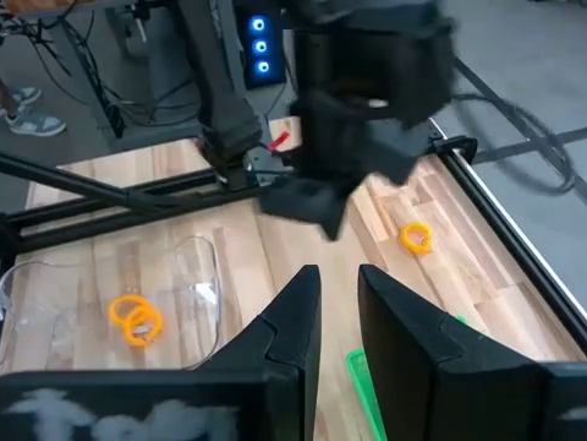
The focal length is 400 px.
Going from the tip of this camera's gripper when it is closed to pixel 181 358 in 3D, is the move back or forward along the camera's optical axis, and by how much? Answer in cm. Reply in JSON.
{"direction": "forward", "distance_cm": 40.3}

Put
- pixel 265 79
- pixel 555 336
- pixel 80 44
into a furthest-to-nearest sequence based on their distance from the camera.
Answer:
1. pixel 265 79
2. pixel 80 44
3. pixel 555 336

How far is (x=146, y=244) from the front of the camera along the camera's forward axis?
624 mm

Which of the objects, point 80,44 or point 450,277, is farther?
point 80,44

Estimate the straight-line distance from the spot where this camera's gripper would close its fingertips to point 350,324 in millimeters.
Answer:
439

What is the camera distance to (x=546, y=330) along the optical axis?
1.652 ft

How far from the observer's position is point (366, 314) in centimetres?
9.6

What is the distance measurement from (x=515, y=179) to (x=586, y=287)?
0.58 metres

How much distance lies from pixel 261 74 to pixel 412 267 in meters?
1.85

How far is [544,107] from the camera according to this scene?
214.9 centimetres

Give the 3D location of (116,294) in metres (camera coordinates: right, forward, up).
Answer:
(-0.250, 0.572, -0.105)

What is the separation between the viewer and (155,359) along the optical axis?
51.2cm

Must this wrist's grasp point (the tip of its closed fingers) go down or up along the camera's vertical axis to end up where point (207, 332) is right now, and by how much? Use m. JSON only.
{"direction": "down", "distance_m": 0.129}

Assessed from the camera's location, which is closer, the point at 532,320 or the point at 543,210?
the point at 532,320

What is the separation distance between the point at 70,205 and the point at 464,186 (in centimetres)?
64.7

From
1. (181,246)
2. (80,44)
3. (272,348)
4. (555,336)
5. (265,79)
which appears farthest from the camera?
(265,79)

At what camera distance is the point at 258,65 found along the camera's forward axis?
2.13 m

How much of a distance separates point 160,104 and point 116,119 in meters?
0.27

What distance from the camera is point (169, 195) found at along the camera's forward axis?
0.68 m

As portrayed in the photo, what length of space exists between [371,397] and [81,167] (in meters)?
0.63

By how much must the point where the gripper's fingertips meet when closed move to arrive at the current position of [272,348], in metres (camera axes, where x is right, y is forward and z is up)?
(-0.018, -0.046, -0.002)

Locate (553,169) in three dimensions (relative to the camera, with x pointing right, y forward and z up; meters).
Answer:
(1.263, 1.867, 0.247)

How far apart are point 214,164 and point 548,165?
186.4cm

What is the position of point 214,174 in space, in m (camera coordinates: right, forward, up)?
(-0.133, 0.682, 0.078)

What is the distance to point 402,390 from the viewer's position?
72mm

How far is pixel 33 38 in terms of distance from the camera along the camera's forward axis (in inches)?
57.14
